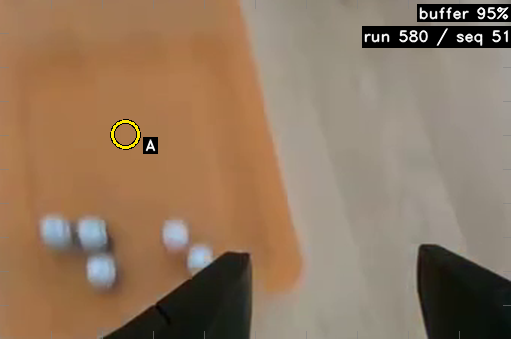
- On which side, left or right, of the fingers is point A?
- left
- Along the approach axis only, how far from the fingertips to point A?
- approx. 288 mm
